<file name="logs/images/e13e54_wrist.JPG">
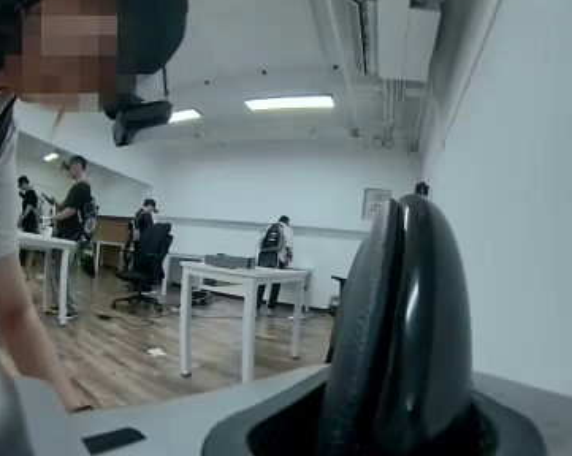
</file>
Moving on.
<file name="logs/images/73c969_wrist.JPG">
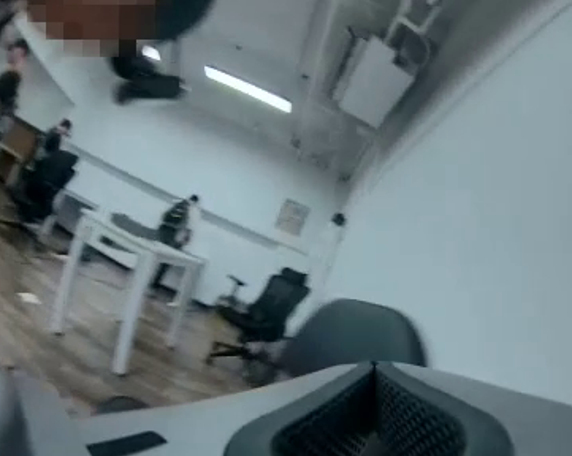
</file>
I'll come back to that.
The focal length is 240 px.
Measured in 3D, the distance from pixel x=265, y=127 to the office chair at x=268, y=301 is 3.31 meters.
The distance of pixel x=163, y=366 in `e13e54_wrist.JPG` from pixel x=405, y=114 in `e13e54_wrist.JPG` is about 4.11 meters.
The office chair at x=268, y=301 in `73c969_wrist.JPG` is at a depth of 2.52 meters.
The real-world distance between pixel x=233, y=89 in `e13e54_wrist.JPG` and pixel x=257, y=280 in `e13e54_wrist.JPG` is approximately 3.79 meters.
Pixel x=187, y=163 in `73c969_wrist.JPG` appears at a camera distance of 4.55 meters.
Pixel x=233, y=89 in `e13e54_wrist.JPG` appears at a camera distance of 4.00 meters.
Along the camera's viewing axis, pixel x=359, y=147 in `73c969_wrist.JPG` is 3.60 meters out.
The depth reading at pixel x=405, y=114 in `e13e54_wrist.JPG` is 3.16 meters.
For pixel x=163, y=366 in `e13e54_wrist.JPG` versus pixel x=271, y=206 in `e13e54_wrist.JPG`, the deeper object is pixel x=271, y=206 in `e13e54_wrist.JPG`.
